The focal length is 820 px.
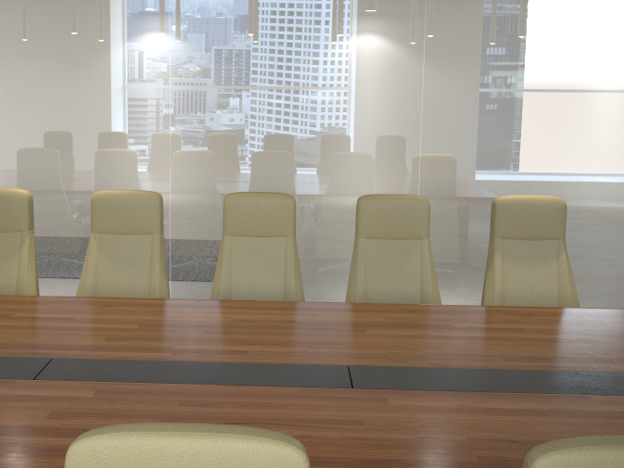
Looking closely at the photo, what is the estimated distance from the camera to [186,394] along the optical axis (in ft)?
9.89

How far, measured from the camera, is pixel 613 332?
4.00 meters

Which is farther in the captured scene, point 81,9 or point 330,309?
point 81,9

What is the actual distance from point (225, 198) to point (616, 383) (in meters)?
2.43

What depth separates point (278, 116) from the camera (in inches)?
257

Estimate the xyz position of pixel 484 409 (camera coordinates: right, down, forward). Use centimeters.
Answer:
(61, 62, 298)

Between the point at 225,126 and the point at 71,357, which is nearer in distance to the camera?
the point at 71,357

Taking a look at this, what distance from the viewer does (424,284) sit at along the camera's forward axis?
4870 millimetres

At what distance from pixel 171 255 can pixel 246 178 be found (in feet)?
2.89

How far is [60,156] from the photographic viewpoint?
653 cm

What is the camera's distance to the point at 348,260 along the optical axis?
673cm

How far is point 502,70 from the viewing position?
6.50 meters

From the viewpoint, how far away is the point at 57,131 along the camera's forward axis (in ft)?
21.3

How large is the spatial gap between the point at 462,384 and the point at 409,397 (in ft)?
0.89

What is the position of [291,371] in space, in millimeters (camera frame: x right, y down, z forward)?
(-83, 547, 3304)

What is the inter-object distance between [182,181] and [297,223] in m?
0.99

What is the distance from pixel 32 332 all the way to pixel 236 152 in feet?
10.3

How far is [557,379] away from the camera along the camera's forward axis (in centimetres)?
332

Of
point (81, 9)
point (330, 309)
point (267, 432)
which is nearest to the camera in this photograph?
point (267, 432)

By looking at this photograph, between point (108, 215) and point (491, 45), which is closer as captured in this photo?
point (108, 215)

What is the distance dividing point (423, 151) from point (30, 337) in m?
3.84

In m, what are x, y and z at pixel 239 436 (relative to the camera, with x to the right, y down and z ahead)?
(-0.13, 0.35, 1.44)

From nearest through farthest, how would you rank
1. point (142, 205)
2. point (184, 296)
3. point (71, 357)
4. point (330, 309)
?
point (71, 357) → point (330, 309) → point (142, 205) → point (184, 296)
